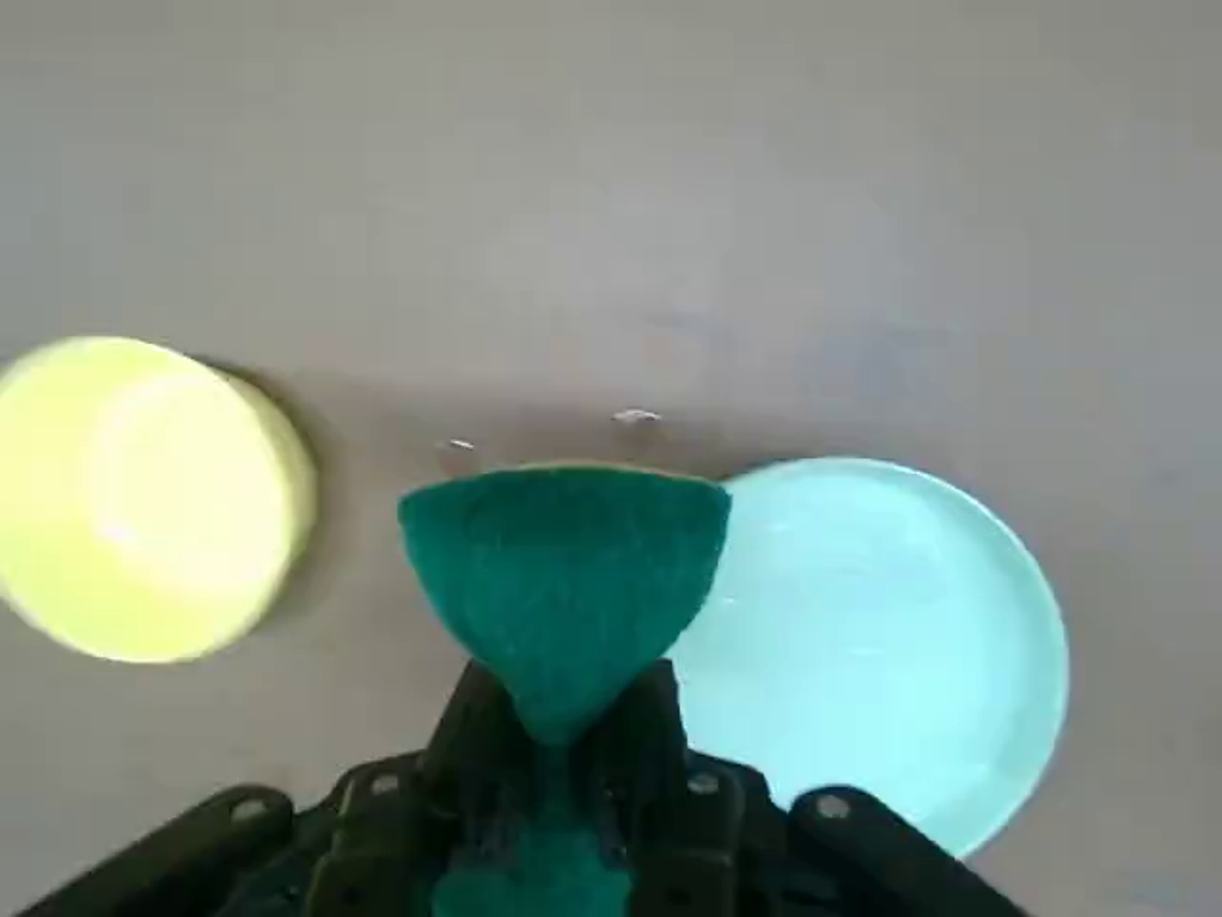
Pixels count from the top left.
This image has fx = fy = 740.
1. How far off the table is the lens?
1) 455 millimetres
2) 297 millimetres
2
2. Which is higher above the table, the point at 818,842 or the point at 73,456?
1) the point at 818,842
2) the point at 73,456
1
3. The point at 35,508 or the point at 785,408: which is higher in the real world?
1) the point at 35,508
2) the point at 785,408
1
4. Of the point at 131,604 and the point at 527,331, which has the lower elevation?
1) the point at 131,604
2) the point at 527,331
2
